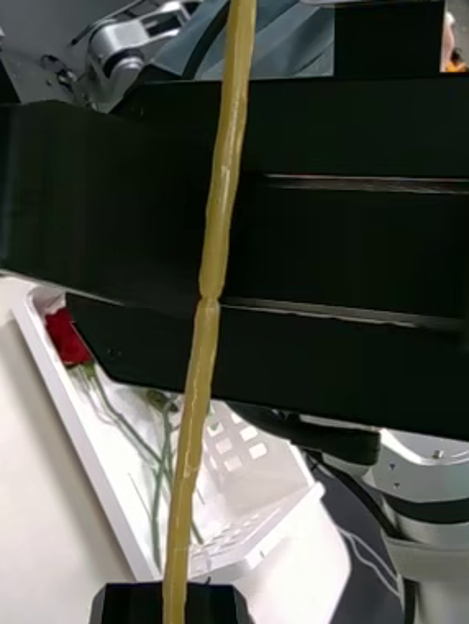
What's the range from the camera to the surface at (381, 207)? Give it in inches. approximately 4.5 in
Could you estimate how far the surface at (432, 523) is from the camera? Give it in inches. approximately 12.3 in
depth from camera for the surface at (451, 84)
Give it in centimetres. approximately 11.6 cm
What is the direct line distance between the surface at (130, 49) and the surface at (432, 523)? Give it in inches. approximately 77.6 in
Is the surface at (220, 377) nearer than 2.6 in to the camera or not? no
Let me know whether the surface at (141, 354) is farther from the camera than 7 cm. yes
